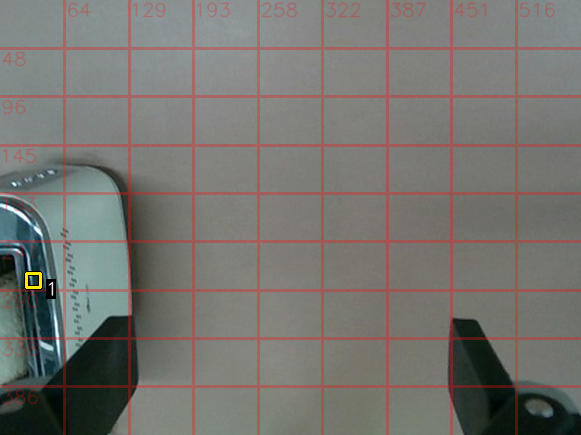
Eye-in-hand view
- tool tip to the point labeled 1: 0.438 m
